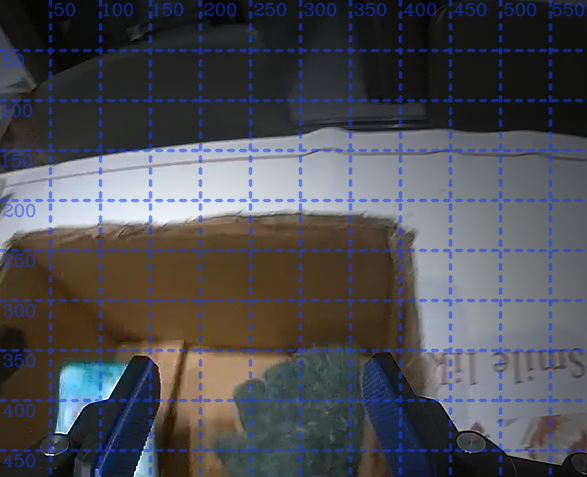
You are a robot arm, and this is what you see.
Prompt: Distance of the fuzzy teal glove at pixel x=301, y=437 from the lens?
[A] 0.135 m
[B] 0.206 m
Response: B

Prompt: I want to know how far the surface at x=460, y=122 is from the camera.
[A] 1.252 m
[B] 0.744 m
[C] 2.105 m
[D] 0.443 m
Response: D

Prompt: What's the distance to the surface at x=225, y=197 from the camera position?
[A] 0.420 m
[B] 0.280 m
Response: A

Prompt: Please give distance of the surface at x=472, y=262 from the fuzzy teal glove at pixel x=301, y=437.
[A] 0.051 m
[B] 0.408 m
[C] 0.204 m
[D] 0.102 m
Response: C

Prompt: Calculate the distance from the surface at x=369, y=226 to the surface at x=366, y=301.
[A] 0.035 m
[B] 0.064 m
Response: B

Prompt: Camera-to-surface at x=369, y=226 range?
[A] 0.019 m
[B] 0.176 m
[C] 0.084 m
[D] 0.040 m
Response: B

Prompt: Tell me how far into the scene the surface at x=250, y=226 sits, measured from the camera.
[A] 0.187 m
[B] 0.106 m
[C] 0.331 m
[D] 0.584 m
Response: A

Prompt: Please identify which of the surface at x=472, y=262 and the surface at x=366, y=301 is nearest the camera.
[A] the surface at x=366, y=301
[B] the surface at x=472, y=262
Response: A

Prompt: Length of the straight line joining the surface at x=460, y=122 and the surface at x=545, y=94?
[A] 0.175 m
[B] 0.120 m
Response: B

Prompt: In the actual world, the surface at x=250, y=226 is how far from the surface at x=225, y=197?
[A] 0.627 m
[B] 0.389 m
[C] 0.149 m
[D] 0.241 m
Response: D

